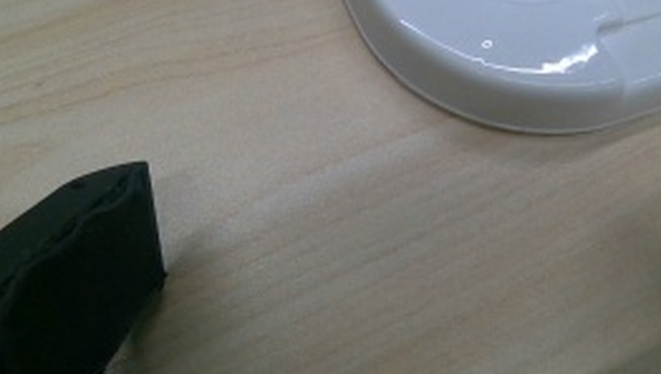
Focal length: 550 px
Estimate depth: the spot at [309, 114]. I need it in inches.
4.4 in
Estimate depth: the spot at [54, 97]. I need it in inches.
4.7 in
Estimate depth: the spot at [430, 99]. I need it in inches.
4.4 in
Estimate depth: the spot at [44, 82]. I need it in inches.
4.7 in
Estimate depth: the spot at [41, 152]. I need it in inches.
4.5 in
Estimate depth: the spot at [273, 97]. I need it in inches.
4.5 in
